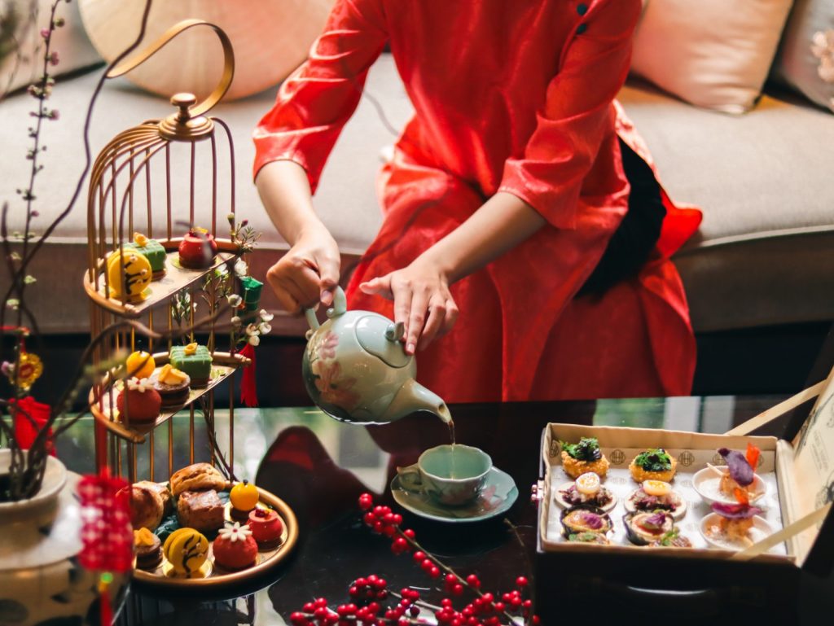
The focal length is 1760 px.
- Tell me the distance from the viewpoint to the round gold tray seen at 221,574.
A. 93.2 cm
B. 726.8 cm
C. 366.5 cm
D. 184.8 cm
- D
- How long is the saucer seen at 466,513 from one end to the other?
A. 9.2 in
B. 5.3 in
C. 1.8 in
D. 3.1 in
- B
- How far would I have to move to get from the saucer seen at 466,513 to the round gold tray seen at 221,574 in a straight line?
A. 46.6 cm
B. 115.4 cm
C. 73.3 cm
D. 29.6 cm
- D
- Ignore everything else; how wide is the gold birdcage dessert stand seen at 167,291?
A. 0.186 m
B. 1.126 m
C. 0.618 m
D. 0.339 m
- A
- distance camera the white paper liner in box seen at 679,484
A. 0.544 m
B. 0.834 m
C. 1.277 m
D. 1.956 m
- D
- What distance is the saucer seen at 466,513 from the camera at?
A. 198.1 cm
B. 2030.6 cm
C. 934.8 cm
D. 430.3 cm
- A
